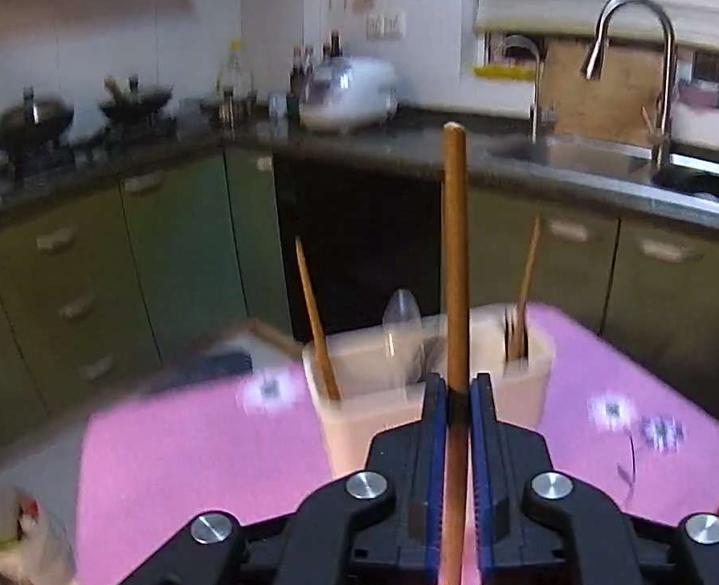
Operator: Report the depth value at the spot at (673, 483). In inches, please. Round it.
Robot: I'd say 13 inches.
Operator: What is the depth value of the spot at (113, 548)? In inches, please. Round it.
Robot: About 13 inches.
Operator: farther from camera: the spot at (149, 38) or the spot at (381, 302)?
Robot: The spot at (149, 38) is more distant.
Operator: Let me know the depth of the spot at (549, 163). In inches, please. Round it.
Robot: The camera is 39 inches from the spot at (549, 163).
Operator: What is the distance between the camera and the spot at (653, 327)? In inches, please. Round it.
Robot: Its depth is about 32 inches.
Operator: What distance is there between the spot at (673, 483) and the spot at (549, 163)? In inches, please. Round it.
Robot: 32 inches
